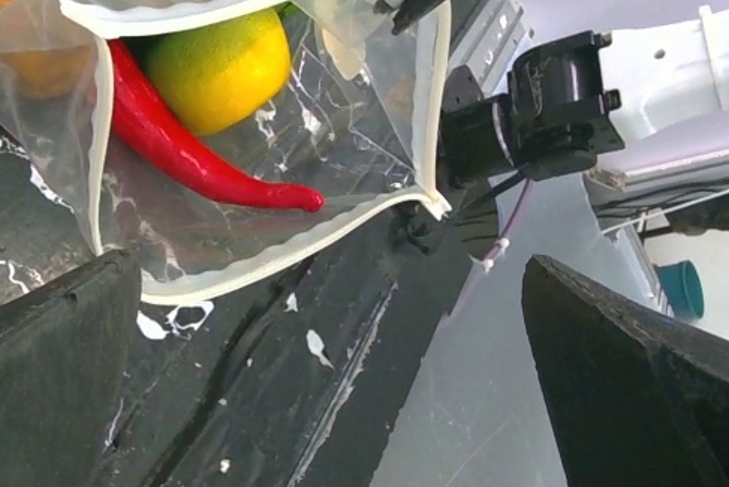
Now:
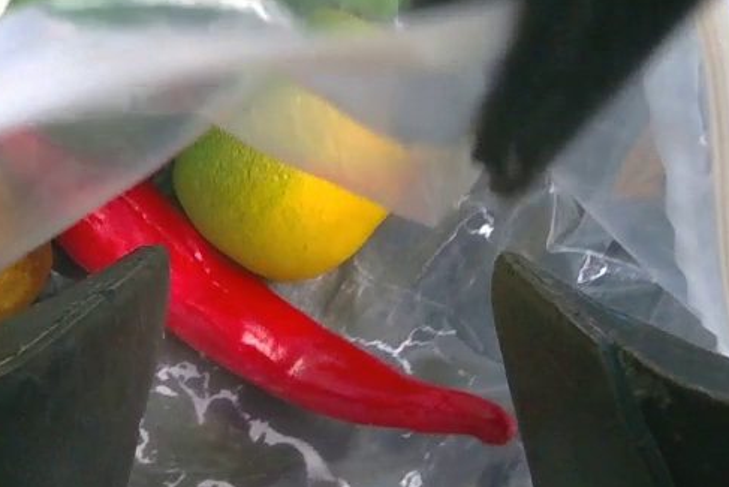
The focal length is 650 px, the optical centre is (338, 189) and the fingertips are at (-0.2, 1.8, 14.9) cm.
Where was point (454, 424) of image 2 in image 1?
[292, 201]
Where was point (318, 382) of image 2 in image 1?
[217, 180]
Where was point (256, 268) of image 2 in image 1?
[187, 122]
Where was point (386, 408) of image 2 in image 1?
[255, 194]
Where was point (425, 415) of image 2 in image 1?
[278, 196]
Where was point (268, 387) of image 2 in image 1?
[187, 182]
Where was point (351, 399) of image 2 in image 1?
[235, 190]
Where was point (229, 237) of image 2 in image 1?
[182, 94]
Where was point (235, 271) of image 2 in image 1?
[175, 117]
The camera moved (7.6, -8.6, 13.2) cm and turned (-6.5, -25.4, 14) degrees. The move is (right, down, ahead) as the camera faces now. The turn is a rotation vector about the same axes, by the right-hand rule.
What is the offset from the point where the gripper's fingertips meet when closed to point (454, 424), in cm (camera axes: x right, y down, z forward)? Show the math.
Match in image 1: (292, 201)
Lens distortion: small
Corrected for the turn = (292, 201) rotated by (6.5, 25.4, -14) degrees = (585, 99)
Disparity in y = 99 - 424 = -325 px
Pixels from centre = 99 - 189 = -90 px
Depth = (focal length × move down - pixels from centre × move ahead) / disparity = (650 × (-8.6) - (-90) × 13.2) / (-325) = (-5590 - (-1188)) / (-325) = -4402 / (-325) = 13.5 cm
Right of the camera = (x - centre x) × depth / focal length = (454 - 338) × 13.5 / 650 = 2.4 cm
Down from the camera = (y - centre y) × depth / focal length = (424 - 189) × 13.5 / 650 = 4.9 cm
From the fingertips = (right, down, depth) - fingertips = (2.4, 4.9, 13.5) - (-0.2, 1.8, 14.9) = (2.6, 3.1, -1.4) cm
Would the fingertips close on that exact spot? maybe
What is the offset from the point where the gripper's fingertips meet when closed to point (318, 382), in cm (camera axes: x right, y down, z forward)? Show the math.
Match in image 1: (217, 180)
Lens distortion: small
Corrected for the turn = (217, 180) rotated by (6.5, 25.4, -14) degrees = (500, 99)
Disparity in y = 99 - 382 = -283 px
Pixels from centre = 99 - 189 = -90 px
Depth = (focal length × move down - pixels from centre × move ahead) / disparity = (650 × (-8.6) - (-90) × 13.2) / (-283) = (-5590 - (-1188)) / (-283) = -4402 / (-283) = 15.6 cm
Right of the camera = (x - centre x) × depth / focal length = (318 - 338) × 15.6 / 650 = -0.5 cm
Down from the camera = (y - centre y) × depth / focal length = (382 - 189) × 15.6 / 650 = 4.6 cm
From the fingertips = (right, down, depth) - fingertips = (-0.5, 4.6, 15.6) - (-0.2, 1.8, 14.9) = (-0.3, 2.8, 0.7) cm
Would the fingertips close on that exact spot? no
